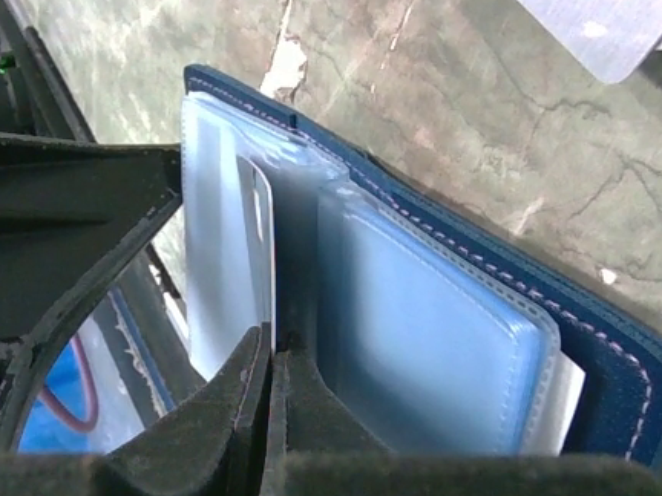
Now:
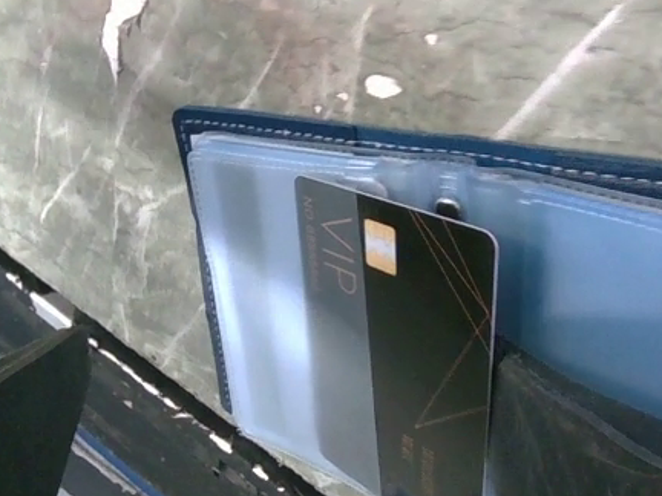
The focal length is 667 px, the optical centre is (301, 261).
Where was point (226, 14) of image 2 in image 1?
[377, 128]
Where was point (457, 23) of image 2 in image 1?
[649, 276]
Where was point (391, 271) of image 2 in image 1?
moved
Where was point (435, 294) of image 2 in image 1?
moved
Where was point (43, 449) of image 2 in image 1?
on the gripper
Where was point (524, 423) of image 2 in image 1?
on the gripper
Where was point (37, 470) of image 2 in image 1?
on the gripper
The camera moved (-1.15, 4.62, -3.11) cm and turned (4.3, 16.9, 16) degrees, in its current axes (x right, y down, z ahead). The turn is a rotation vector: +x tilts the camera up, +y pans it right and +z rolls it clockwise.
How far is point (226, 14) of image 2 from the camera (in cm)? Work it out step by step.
Match in image 1: (377, 128)
Lens distortion: small
Corrected for the turn = (377, 128) rotated by (-4.3, -16.9, -16) degrees = (148, 189)
Shift in y = 189 - 14 = 175 px
Pixels from centre = 189 - 261 = -72 px
Depth = (focal length * move down - pixels from centre * move ahead) / shift = (667 * 4.62 - (-72) * (-3.11)) / 175 = (3081.54 - 223.92) / 175 = 2857.62 / 175 = 16.3 cm
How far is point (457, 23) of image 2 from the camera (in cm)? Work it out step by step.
Match in image 1: (649, 276)
Lens distortion: small
Corrected for the turn = (649, 276) rotated by (-4.3, -16.9, -16) degrees = (427, 261)
Shift in y = 261 - 23 = 238 px
Pixels from centre = 261 - 261 = 0 px
Depth = (focal length * move down - pixels from centre * move ahead) / shift = (667 * 4.62 - 0 * (-3.11)) / 238 = (3081.54 - 0) / 238 = 3081.54 / 238 = 12.9 cm
